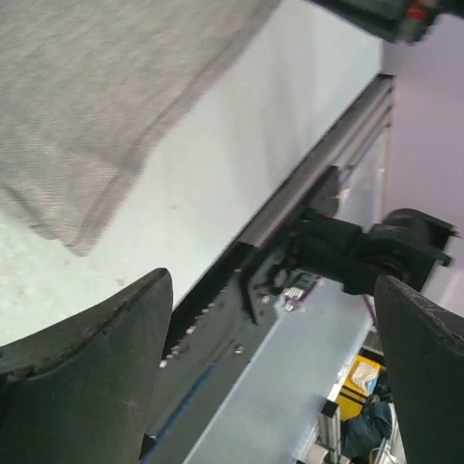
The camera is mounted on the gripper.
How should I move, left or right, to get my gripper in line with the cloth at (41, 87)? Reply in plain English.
From what I can see, left.
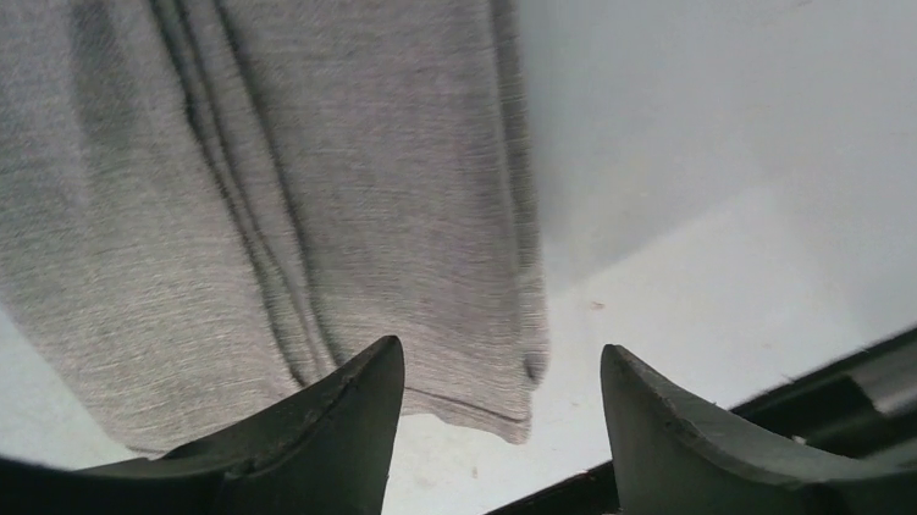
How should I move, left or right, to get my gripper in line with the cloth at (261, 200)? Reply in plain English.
From what I can see, left.
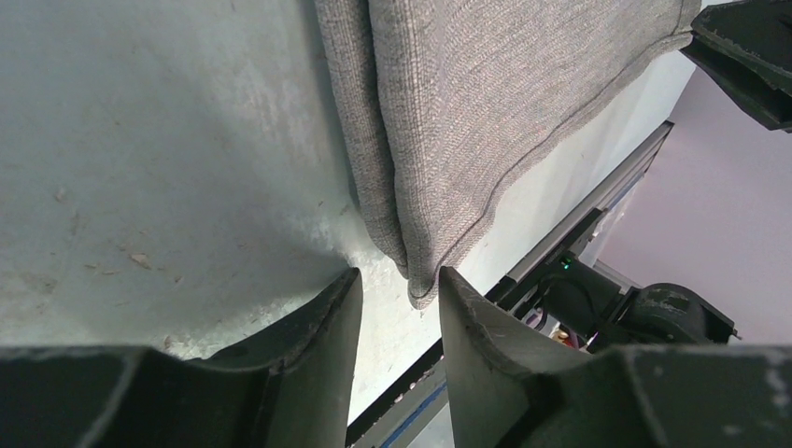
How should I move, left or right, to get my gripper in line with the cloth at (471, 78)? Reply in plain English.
From what I can see, right.
